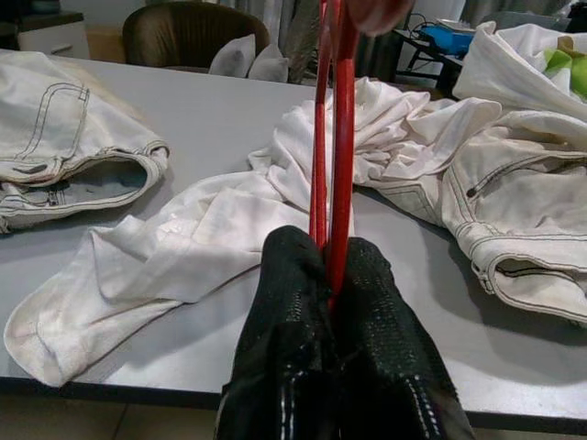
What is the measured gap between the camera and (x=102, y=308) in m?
0.22

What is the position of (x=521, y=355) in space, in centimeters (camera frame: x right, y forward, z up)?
(14.9, 24.2, -9.0)

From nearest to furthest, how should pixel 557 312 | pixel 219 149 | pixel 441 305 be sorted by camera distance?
pixel 557 312, pixel 441 305, pixel 219 149

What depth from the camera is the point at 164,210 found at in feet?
1.03

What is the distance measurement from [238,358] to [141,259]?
169mm

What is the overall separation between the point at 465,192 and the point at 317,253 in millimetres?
289

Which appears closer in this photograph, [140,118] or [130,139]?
[130,139]

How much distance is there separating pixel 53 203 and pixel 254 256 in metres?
0.18

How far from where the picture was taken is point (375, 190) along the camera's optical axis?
42.0cm

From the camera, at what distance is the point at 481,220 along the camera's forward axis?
307 mm

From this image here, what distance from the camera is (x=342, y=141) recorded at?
0.217ft

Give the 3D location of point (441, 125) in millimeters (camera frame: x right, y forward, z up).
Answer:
(153, 380, 93)

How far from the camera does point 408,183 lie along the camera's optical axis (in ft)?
1.21

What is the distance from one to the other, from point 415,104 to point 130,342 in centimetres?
34.6

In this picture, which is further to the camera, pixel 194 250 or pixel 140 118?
pixel 140 118

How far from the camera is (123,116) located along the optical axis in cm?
40.2

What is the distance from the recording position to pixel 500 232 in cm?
28.6

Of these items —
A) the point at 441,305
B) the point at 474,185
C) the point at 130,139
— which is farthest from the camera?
the point at 130,139

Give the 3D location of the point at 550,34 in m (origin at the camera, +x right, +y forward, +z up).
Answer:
(0.292, 0.421, 0.205)

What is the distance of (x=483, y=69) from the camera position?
0.41 m

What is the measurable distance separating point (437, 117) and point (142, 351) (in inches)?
13.27

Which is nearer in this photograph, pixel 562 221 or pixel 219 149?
pixel 562 221

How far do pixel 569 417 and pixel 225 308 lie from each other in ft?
0.68
